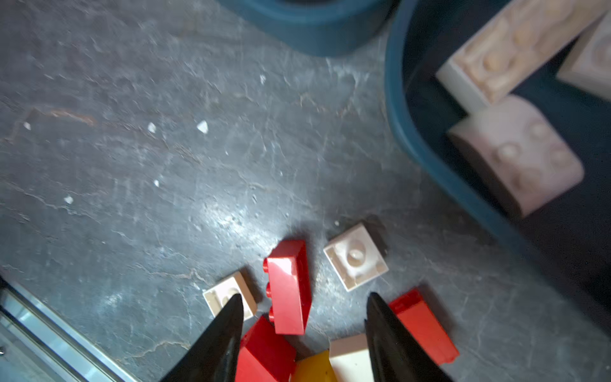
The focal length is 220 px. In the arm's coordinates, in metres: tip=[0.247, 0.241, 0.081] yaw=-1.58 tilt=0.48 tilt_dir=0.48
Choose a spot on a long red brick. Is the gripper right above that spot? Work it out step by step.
Long red brick: at (287, 287)
Spot straight below the gripper: (320, 252)
Offset right in the picture ≈ -0.017 m
Offset up in the picture ≈ -0.011 m
Picture right, in the arm's axes = (cos(yaw), sin(yaw)) = (cos(-1.58), sin(-1.58)) = (-0.009, -1.000)
Picture up, in the arm's axes = (-sin(yaw), cos(yaw)) = (1.000, -0.009)
Move = offset right * picture right + offset up * picture up = -0.017 * (-0.009, -1.000) + (-0.011) * (1.000, -0.009) = (-0.011, 0.017) m
Goal = tip + move = (0.247, 0.241) + (-0.011, 0.017) = (0.236, 0.258) m
Distance to move = sqrt((-0.011)^2 + 0.017^2) = 0.02025 m
Lined up (within 0.02 m)? 0.02025 >= 0.02, so no
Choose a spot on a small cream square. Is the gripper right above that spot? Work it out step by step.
Small cream square: at (355, 256)
Spot straight below the gripper: (320, 252)
Offset right in the picture ≈ 0.024 m
Offset up in the picture ≈ 0.004 m
Picture right, in the arm's axes = (cos(yaw), sin(yaw)) = (cos(-1.58), sin(-1.58)) = (-0.009, -1.000)
Picture up, in the arm's axes = (-sin(yaw), cos(yaw)) = (1.000, -0.009)
Move = offset right * picture right + offset up * picture up = 0.024 * (-0.009, -1.000) + 0.004 * (1.000, -0.009) = (0.004, -0.024) m
Goal = tip + move = (0.247, 0.241) + (0.004, -0.024) = (0.251, 0.217) m
Distance to move = sqrt(0.004^2 + (-0.024)^2) = 0.024 m
Lined up (within 0.02 m)? 0.024 >= 0.02, so no
